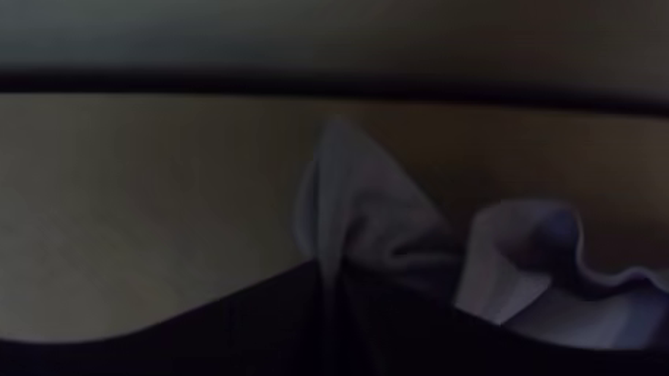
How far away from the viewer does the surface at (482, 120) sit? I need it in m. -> From the viewpoint of this photo, the surface at (482, 120) is 0.19 metres away.
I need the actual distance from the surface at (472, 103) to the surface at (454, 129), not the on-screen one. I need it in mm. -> The surface at (472, 103) and the surface at (454, 129) are 34 millimetres apart.
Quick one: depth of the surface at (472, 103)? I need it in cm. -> The surface at (472, 103) appears at a camera distance of 21 centimetres.
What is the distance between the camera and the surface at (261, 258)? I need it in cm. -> The estimated depth of the surface at (261, 258) from the camera is 15 centimetres.
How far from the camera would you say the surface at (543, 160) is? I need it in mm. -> The distance from the camera to the surface at (543, 160) is 188 millimetres.
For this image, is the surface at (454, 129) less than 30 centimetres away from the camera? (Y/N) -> Y
